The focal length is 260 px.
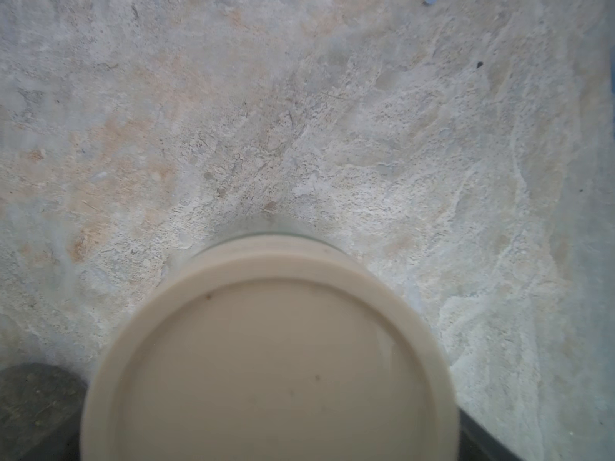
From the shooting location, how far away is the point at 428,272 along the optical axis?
20.1cm

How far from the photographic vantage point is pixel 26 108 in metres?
0.141

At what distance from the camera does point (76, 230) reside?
0.153 meters

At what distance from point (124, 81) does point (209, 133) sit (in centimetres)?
6.0

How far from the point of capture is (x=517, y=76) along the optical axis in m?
0.197

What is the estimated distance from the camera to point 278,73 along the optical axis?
0.550 ft

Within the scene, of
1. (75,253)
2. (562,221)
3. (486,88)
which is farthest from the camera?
(562,221)

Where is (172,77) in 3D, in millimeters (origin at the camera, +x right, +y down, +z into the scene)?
(-87, -92, 156)

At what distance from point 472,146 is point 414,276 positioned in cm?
9.4

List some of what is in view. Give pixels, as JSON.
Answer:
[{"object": "tan lid", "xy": [269, 359]}]

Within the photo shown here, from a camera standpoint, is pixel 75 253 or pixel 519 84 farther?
pixel 519 84

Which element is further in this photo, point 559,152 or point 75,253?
point 559,152

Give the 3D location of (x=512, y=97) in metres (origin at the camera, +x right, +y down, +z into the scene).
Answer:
(0.139, -0.085, 0.198)

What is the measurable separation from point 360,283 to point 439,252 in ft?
0.557

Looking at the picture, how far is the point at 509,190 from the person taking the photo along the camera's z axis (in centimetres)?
20.5

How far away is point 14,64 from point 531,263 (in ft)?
1.227

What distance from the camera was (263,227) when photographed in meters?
0.176

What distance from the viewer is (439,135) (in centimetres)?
19.2
